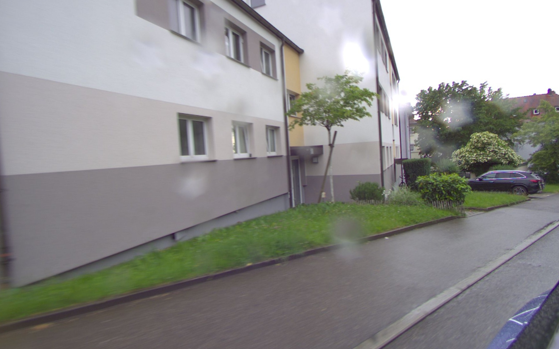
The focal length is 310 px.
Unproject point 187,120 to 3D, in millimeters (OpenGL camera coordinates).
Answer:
(-2180, 1247, -7186)

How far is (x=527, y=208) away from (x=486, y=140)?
18.8 meters

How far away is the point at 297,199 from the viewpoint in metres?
13.2

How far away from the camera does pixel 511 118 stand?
46.8m

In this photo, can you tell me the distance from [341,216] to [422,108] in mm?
40252

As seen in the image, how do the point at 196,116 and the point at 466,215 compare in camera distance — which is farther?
the point at 466,215

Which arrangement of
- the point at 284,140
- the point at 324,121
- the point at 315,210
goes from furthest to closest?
the point at 284,140 > the point at 324,121 > the point at 315,210

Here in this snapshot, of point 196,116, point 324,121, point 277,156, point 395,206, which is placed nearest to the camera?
point 196,116

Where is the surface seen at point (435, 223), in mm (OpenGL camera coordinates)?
(4161, -1266, -8278)

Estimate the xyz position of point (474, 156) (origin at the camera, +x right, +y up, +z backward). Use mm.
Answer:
(17653, 1576, -28052)

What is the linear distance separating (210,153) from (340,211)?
3.75 metres

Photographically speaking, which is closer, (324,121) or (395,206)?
(395,206)

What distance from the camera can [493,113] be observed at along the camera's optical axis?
49.6m

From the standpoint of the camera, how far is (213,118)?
7773 millimetres

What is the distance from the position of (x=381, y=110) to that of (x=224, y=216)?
9.17m

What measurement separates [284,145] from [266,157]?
168cm

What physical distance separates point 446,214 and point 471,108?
3737 centimetres

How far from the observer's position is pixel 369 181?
36.9 ft

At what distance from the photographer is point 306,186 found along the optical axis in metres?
14.2

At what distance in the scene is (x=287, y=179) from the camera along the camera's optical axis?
1196 centimetres

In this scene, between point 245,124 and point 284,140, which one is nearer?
point 245,124

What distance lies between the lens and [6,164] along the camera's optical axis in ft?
12.4

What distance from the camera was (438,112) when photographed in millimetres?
41176
